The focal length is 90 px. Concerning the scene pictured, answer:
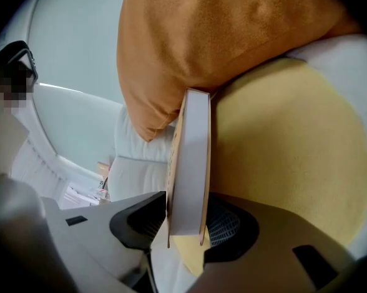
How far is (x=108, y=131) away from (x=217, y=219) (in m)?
1.300

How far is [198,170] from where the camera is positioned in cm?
8.2

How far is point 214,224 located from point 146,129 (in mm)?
233

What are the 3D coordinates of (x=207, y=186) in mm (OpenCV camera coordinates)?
(21, 36, 79)

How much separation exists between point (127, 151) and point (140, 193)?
17.9 cm

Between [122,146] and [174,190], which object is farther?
[122,146]

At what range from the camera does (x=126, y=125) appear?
1.166 feet

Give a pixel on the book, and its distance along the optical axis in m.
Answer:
(191, 160), 0.084 m

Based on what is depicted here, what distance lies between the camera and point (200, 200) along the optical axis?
75 mm

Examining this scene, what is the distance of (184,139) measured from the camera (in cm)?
8.8

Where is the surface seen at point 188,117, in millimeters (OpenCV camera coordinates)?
(5, -30, 96)

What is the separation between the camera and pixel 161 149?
0.325 metres

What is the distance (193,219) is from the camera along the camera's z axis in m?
0.068

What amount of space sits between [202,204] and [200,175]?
2.6 centimetres

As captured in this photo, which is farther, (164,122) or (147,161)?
(147,161)

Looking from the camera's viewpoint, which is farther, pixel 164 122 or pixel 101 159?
pixel 101 159

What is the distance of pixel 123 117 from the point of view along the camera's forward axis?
0.374 meters

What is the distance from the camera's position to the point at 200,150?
3.40 inches
